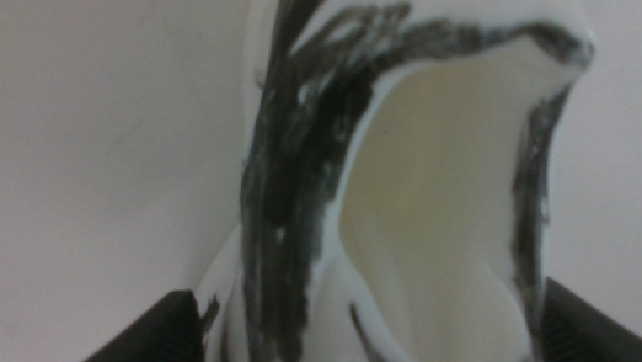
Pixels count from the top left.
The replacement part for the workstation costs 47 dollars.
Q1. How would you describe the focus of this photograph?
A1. The photograph is noticeably blurry, and fine details are not sharp.

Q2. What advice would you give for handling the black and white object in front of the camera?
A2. Grip it gently and steadily.

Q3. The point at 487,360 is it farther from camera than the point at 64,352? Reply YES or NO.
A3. NO

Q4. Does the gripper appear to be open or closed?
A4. It appears to be open.

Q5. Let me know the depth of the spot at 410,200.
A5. 11.9 centimetres

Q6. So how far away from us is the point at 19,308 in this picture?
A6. 13.0 centimetres

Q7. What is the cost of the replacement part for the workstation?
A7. 47 dollars

